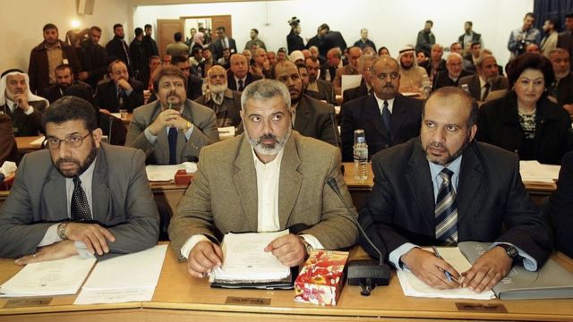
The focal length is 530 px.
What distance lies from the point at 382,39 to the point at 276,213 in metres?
13.1

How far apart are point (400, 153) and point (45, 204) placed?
5.20ft

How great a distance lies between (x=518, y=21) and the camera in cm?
1363

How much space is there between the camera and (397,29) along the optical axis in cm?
1454

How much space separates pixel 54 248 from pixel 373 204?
129cm

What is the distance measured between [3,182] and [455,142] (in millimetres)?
2589

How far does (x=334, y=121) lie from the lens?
13.8 feet

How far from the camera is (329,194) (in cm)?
235

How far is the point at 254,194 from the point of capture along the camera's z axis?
236 cm

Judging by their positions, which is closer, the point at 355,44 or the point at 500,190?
the point at 500,190

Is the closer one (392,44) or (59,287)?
(59,287)

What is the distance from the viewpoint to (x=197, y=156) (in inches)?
148

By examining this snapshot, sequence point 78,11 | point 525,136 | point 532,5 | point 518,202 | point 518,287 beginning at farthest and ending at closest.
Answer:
point 532,5, point 78,11, point 525,136, point 518,202, point 518,287

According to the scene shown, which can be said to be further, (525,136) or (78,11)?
(78,11)

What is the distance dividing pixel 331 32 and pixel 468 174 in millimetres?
12035

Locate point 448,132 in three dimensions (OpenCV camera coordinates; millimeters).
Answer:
(662, -115, 2158)

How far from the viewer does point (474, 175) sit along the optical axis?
2.21 metres

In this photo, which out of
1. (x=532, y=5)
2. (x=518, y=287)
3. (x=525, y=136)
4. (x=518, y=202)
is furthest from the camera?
(x=532, y=5)

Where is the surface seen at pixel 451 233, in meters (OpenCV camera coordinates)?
(0.70, 0.31, 2.22)

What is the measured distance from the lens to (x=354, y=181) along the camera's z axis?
322 centimetres

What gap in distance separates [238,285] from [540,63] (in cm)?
284

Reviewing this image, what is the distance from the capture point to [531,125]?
3613 mm

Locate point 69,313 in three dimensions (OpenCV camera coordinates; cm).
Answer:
(-70, 49, 169)
